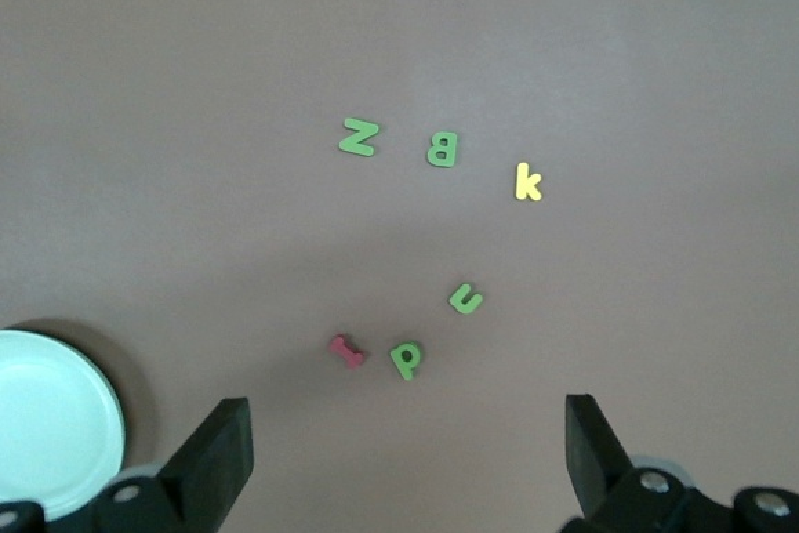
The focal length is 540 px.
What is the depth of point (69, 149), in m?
0.483
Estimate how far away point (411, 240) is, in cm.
49.4
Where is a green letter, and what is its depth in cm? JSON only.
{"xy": [443, 152], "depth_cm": 48.8}
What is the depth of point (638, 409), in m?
0.509
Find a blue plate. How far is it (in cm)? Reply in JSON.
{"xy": [62, 428], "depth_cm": 49.3}
